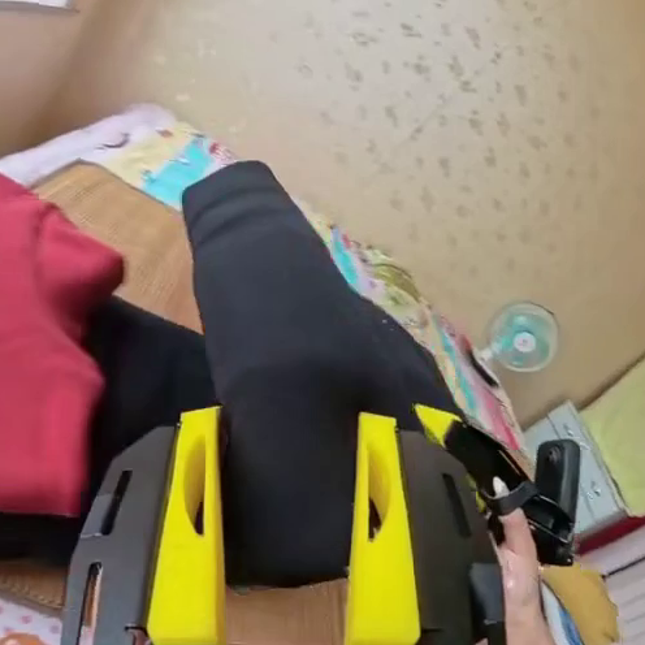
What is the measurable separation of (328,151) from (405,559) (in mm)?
1668

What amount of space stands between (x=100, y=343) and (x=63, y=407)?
13.1cm

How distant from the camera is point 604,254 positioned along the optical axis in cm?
179.7

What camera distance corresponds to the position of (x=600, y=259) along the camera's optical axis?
1.813m

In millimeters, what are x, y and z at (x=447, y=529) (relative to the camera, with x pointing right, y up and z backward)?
(31, -46, -74)

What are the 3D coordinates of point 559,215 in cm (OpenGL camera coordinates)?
(120.9, 61.6, -169.4)

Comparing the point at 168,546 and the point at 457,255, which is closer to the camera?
the point at 168,546

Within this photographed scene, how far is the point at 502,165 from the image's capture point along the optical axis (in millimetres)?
1577

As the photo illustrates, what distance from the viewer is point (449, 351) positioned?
64.96 inches

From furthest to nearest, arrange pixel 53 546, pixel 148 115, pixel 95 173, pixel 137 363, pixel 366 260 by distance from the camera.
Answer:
pixel 366 260, pixel 148 115, pixel 95 173, pixel 137 363, pixel 53 546

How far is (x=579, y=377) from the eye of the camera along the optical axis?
2.282 meters

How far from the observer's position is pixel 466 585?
0.060m

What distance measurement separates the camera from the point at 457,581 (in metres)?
0.061

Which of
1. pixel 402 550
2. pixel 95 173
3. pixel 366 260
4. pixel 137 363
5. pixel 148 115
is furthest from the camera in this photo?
pixel 366 260

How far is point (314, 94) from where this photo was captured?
1.403m

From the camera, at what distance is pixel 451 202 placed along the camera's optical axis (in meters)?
1.676

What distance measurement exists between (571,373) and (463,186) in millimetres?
1569

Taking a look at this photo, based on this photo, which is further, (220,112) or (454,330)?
(454,330)

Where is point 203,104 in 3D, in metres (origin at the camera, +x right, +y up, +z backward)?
(-0.459, 0.930, -1.381)

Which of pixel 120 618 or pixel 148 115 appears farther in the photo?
pixel 148 115

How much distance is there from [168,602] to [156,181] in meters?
1.054

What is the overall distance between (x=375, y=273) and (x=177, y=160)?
0.891 m

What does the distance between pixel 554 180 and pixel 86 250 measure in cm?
198.5
